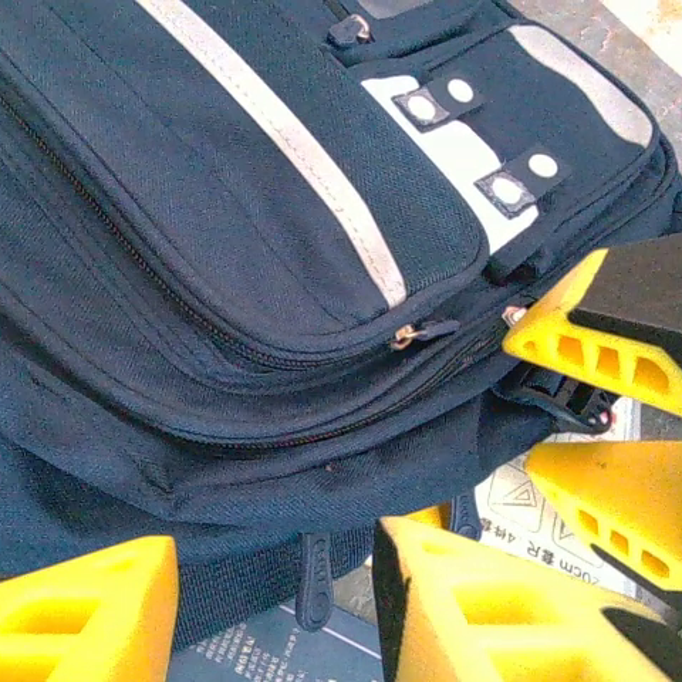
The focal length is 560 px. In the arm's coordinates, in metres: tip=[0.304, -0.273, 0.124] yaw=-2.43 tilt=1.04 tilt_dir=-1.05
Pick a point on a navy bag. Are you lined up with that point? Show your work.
Navy bag: at (175, 266)
Going straight down, the gripper lands at: (187, 612)
Offset right in the image ≈ -0.019 m
Offset up in the image ≈ 0.082 m
Image right, in the arm's axes = (cos(yaw), sin(yaw)) = (cos(-2.43), sin(-2.43)) = (-0.757, -0.653)
Image up, in the arm's axes = (-sin(yaw), cos(yaw)) = (0.653, -0.757)
Move = offset right · image right + offset up · image up = -0.019 · (-0.757, -0.653) + 0.082 · (0.653, -0.757) = (0.068, -0.050) m
New position = tip + move = (0.304, -0.273) + (0.068, -0.050) = (0.372, -0.323) m
Length of the move = √(0.068² + (-0.050)²) = 0.084 m
Lined up (within 0.02 m)? 0.084 ≥ 0.02, so no
